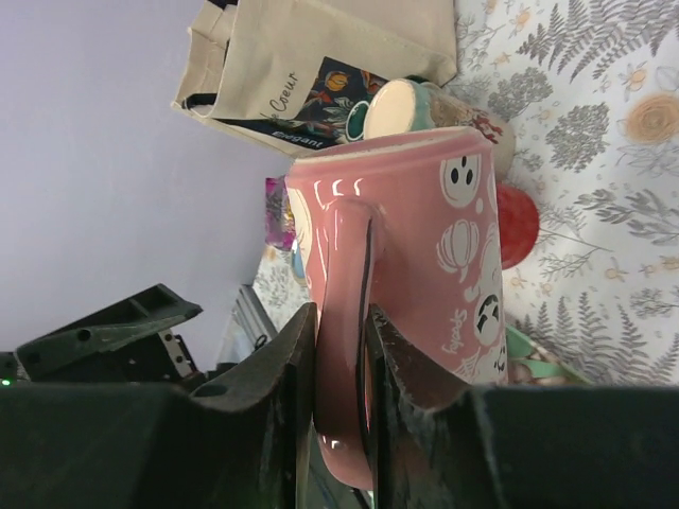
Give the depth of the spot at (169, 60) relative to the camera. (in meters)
about 0.715 meters
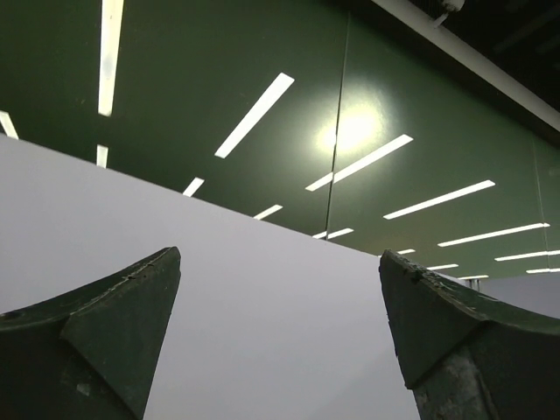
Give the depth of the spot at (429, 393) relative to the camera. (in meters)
about 0.098 meters
